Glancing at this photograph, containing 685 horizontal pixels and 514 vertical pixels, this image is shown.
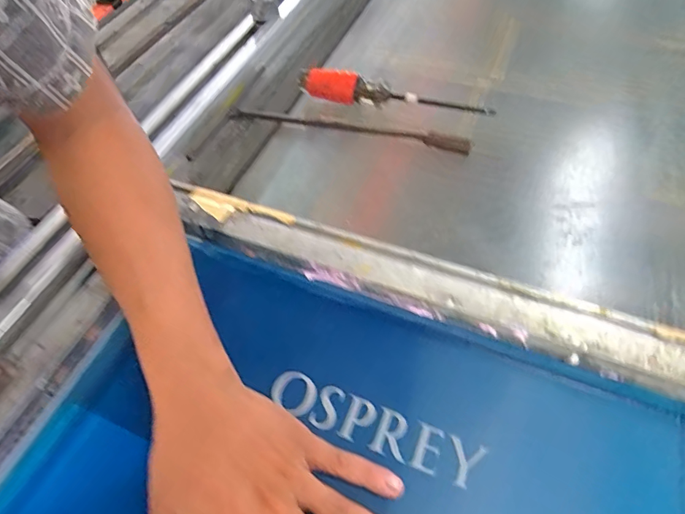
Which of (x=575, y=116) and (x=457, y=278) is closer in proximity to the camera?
(x=457, y=278)

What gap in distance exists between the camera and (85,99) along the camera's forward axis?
0.963ft

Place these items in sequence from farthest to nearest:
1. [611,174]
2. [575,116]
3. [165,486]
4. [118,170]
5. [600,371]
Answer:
1. [575,116]
2. [611,174]
3. [600,371]
4. [118,170]
5. [165,486]

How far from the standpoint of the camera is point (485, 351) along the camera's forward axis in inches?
13.85

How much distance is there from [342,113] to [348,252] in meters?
0.21

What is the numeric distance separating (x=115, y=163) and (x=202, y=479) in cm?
21.2

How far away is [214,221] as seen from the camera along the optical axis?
0.40 metres

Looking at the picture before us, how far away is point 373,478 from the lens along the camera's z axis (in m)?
0.29

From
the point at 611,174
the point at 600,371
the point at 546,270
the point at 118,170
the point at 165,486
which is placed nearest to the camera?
the point at 165,486

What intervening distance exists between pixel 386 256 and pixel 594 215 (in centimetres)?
20.7

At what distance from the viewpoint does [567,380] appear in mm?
331

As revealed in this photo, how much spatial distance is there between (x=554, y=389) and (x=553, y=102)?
0.34m

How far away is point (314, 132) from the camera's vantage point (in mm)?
498

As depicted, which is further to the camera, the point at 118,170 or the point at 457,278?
the point at 457,278

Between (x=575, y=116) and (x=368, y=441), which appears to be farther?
(x=575, y=116)

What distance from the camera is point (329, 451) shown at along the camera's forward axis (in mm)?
295

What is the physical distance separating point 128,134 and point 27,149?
1.71 metres

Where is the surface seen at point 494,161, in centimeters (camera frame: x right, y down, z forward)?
(15.2, -9.6, 45.6)

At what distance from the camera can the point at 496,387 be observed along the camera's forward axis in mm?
345

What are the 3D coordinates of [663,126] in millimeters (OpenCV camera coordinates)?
(334, -136, 478)

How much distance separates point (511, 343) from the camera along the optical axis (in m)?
0.34

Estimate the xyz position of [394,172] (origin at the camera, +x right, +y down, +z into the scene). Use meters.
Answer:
(0.053, -0.088, 0.465)

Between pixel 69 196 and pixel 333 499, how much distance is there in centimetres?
26.9
